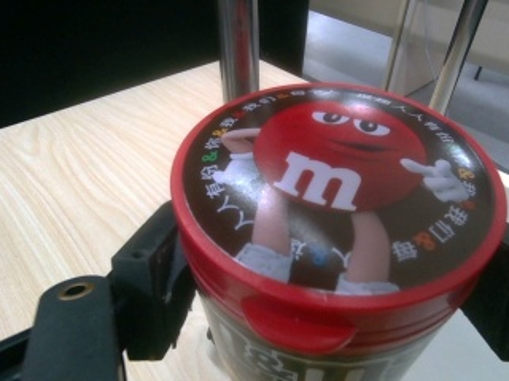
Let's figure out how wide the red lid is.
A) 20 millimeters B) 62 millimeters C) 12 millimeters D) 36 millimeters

B) 62 millimeters

